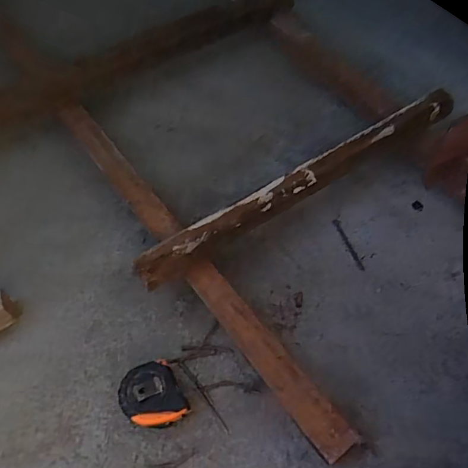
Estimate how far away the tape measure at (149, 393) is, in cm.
62.0
